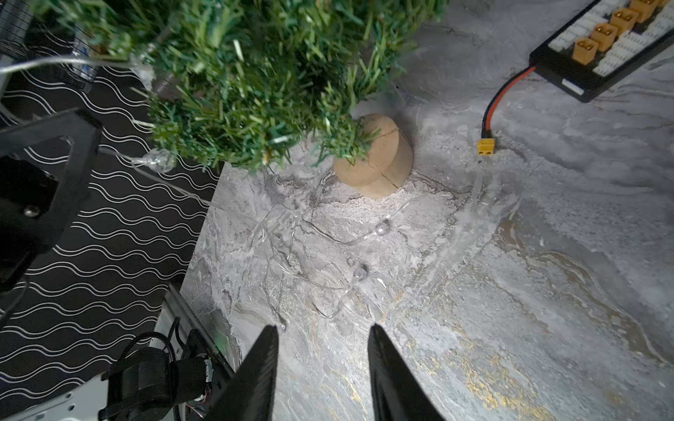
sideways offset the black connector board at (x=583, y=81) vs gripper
right: 227 mm
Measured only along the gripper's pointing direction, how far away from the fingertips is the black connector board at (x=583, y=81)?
about 173 mm
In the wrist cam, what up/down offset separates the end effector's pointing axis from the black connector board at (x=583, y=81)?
up: 87 mm
